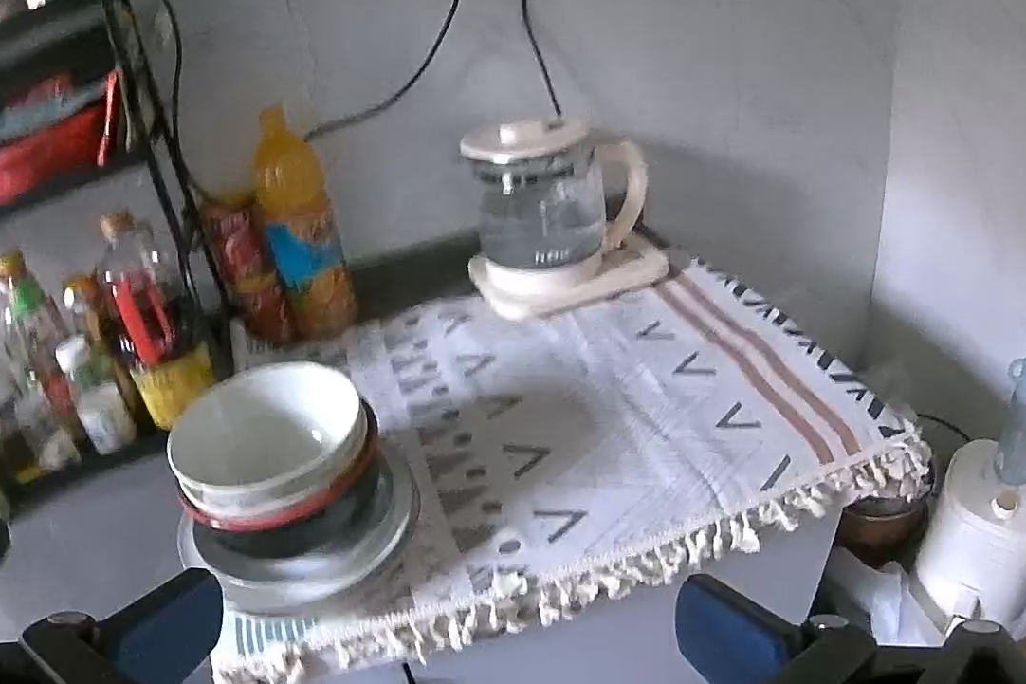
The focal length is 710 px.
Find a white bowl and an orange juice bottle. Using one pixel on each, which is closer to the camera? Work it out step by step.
White bowl: at (270, 429), depth ~ 58.2 cm
Orange juice bottle: at (291, 181), depth ~ 75.1 cm
Compare the depths: 58.2 < 75.1
Closer to the camera: white bowl
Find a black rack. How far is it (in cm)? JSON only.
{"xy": [85, 35], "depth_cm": 64.2}
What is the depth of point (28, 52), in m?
0.631
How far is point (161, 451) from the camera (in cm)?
74.4
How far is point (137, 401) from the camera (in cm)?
75.4
